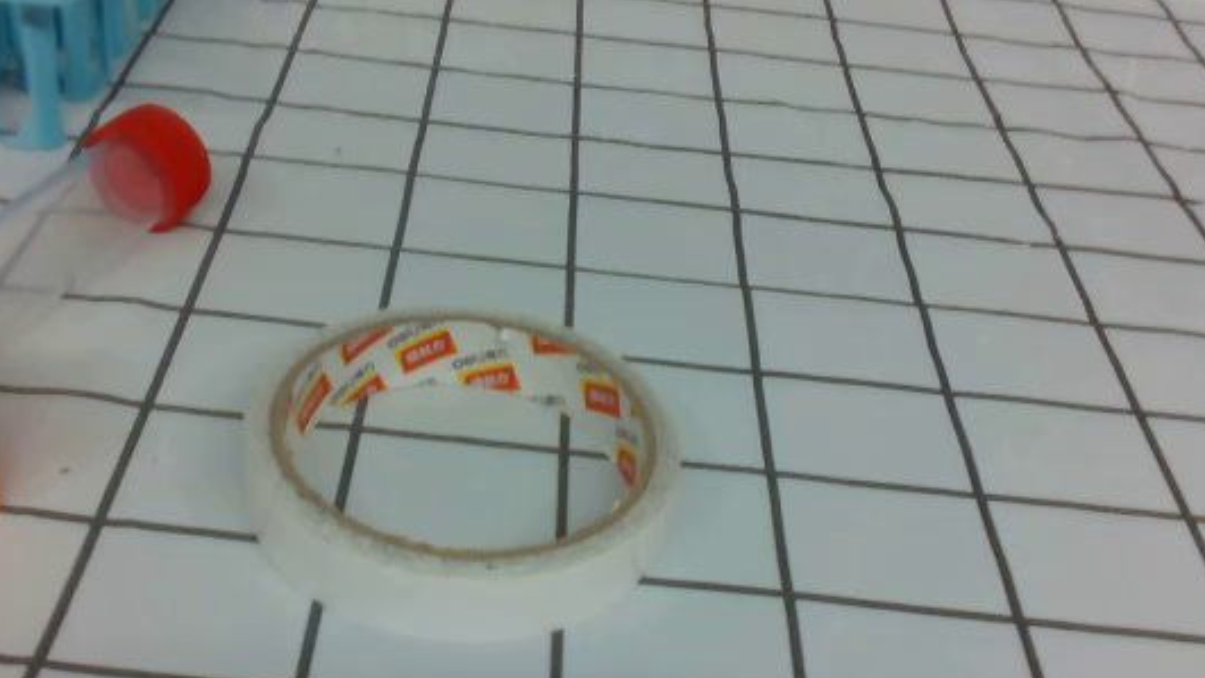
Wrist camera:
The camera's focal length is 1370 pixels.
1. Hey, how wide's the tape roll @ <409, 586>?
Approximately 0.093 meters
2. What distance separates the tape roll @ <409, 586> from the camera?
Approximately 0.275 meters
